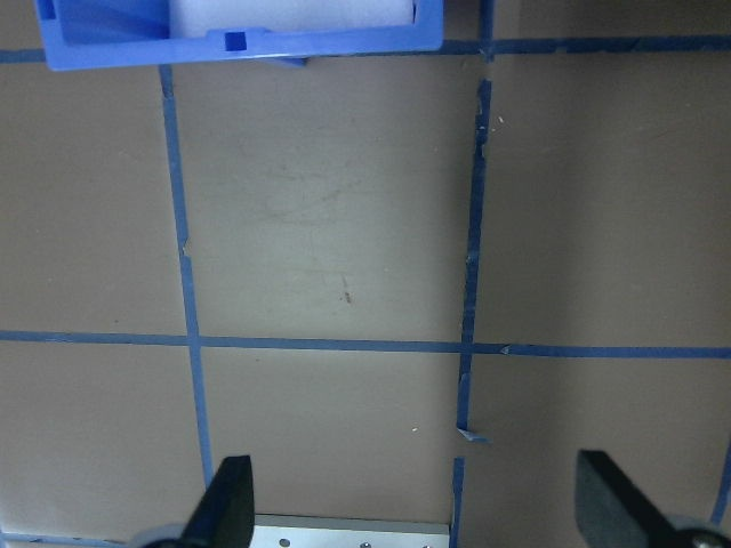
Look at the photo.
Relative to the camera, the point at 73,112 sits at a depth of 415 mm.
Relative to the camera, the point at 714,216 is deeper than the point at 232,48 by 146 mm.
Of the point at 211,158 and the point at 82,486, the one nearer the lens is the point at 211,158.
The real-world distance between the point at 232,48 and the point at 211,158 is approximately 170 mm.
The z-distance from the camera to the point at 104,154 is 424 mm.
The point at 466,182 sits 411 mm from the camera.
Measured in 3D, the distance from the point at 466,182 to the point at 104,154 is 289 mm.
